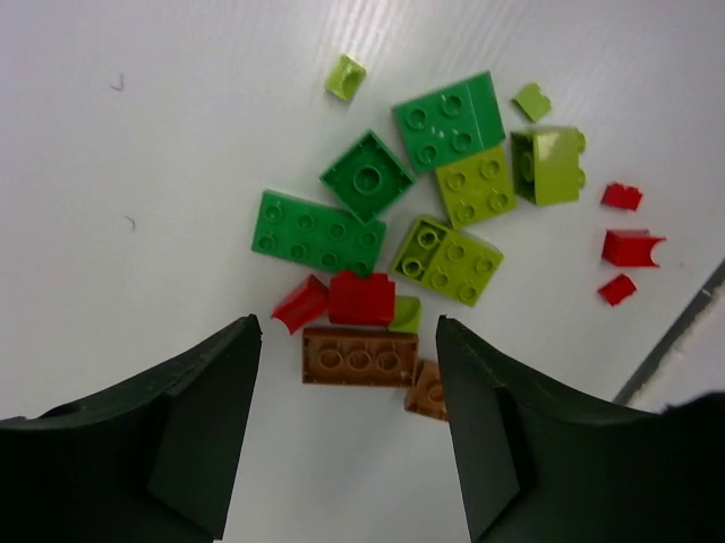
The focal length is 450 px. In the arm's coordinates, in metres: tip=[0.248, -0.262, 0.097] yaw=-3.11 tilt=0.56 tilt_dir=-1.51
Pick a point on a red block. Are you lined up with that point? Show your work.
Red block: at (360, 296)
Spot straight below the gripper: (355, 260)
Gap right in the image ~ 0.003 m
Gap up in the image ~ -0.013 m
Image right, in the arm's axes = (cos(yaw), sin(yaw)) = (cos(-3.11), sin(-3.11)) = (-1.000, -0.032)
Image up, in the arm's axes = (-sin(yaw), cos(yaw)) = (0.032, -1.000)
Move = gap right * image right + gap up * image up = 0.003 * (-1.000, -0.032) + (-0.013) * (0.032, -1.000) = (-0.003, 0.013) m
Goal = tip + move = (0.248, -0.262) + (-0.003, 0.013) = (0.245, -0.249) m
Length of the move = sqrt((-0.003)**2 + 0.013**2) = 0.013 m
Lined up (within 0.02 m)? 0.013 < 0.02, so yes
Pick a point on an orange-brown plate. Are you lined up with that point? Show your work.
Orange-brown plate: at (359, 356)
Spot straight below the gripper: (355, 260)
Gap right in the image ~ 0.000 m
Gap up in the image ~ -0.058 m
Image right, in the arm's axes = (cos(yaw), sin(yaw)) = (cos(-3.11), sin(-3.11)) = (-1.000, -0.032)
Image up, in the arm's axes = (-sin(yaw), cos(yaw)) = (0.032, -1.000)
Move = gap right * image right + gap up * image up = 0.000 * (-1.000, -0.032) + (-0.058) * (0.032, -1.000) = (-0.002, 0.058) m
Goal = tip + move = (0.248, -0.262) + (-0.002, 0.058) = (0.246, -0.204) m
Length of the move = sqrt((-0.002)**2 + 0.058**2) = 0.058 m
Lined up (within 0.02 m)? 0.058 >= 0.02, so no
